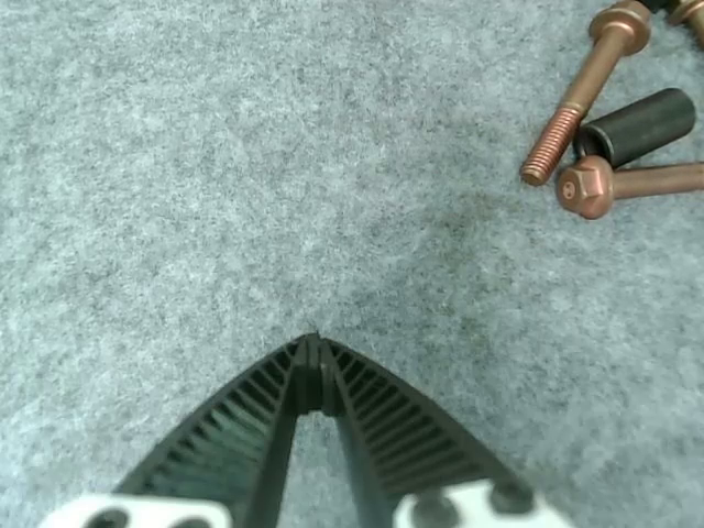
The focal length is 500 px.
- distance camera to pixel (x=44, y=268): 16.0 cm
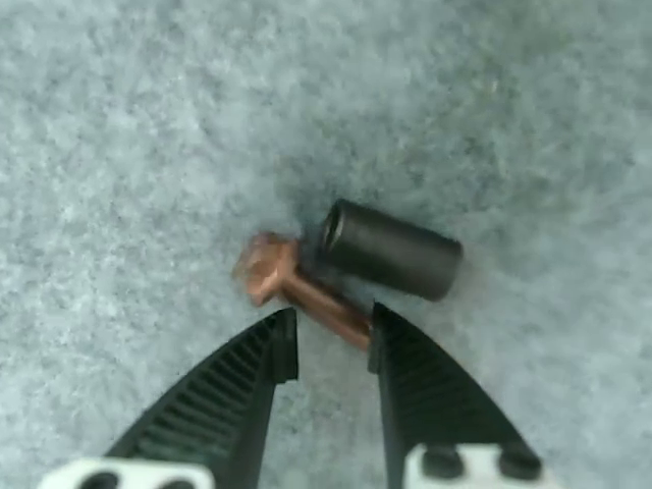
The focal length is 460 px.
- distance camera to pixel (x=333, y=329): 12.3 cm
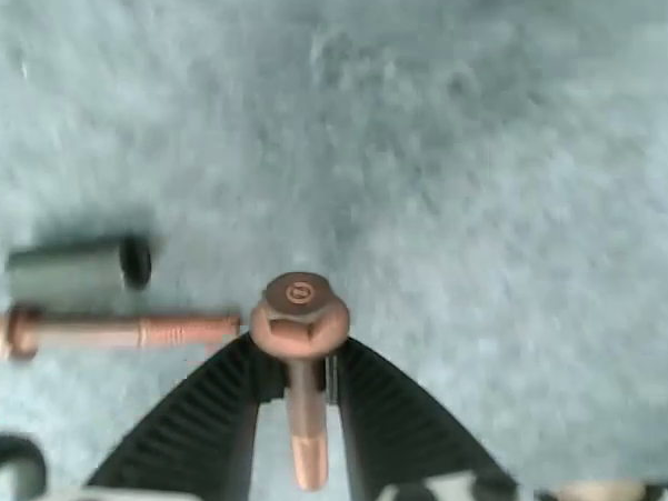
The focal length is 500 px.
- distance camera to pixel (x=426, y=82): 12.5 cm
